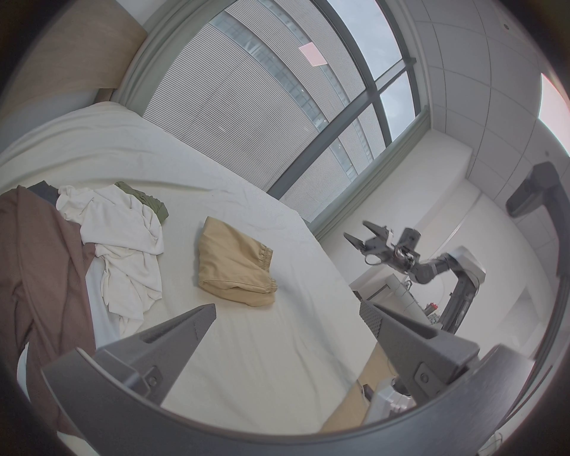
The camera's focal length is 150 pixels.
Measured point to point, the surface at (202, 209) and the surface at (349, 128) are 164.7 centimeters apart.
Measured from the camera, the surface at (269, 226) is 87.8 centimeters away.
The surface at (267, 253) has a depth from the camera of 51.7 centimeters.
The distance of the surface at (356, 325) from the surface at (267, 253) is about 67.0 centimeters.
